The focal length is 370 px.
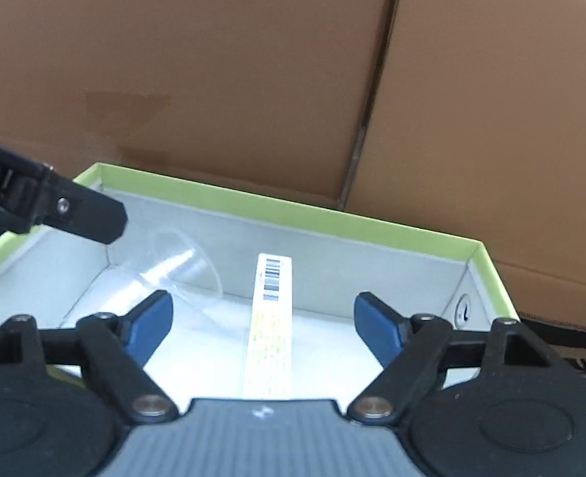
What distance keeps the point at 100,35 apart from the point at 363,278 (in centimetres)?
22.3

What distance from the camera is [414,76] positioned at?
0.188m

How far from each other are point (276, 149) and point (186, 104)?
61 millimetres

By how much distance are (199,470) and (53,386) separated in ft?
0.105

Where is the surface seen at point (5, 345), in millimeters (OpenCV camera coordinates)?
(-66, 27, 67)

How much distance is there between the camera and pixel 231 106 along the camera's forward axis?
21.1 centimetres

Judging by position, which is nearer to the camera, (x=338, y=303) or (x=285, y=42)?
(x=285, y=42)

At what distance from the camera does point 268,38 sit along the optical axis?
18.9 cm

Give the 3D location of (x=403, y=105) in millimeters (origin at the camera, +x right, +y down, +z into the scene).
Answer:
(63, -73, 197)

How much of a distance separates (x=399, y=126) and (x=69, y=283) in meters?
0.215

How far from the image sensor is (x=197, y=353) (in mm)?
214

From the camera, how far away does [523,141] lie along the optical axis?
0.199 metres

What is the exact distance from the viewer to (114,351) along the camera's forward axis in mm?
72

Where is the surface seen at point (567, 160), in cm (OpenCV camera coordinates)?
(18.7, -4.6, 20.1)

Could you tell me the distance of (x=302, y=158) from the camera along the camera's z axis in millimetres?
225

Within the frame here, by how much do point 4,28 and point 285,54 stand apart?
0.671ft

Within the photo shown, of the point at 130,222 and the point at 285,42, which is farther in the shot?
the point at 130,222

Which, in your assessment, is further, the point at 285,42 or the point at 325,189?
the point at 325,189

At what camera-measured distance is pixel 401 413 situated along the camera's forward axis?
0.059m

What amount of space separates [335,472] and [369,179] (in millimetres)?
194

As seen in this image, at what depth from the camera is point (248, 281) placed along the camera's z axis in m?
0.238
